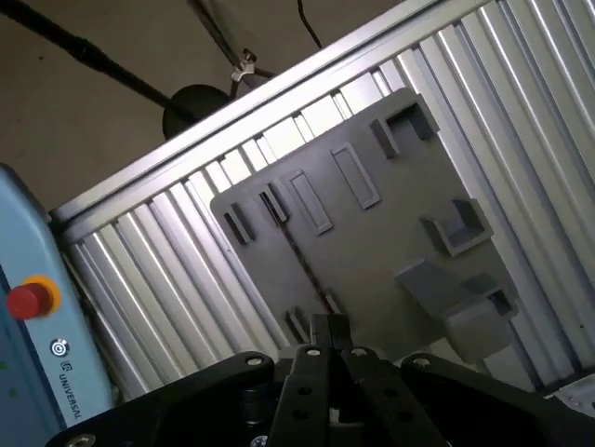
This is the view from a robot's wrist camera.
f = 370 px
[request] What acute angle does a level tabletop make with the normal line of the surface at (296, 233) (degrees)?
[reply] 88
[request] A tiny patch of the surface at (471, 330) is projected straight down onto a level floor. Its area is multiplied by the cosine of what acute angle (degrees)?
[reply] 3
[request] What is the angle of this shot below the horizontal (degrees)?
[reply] 84
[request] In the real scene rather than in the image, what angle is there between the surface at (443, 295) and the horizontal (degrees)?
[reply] 84
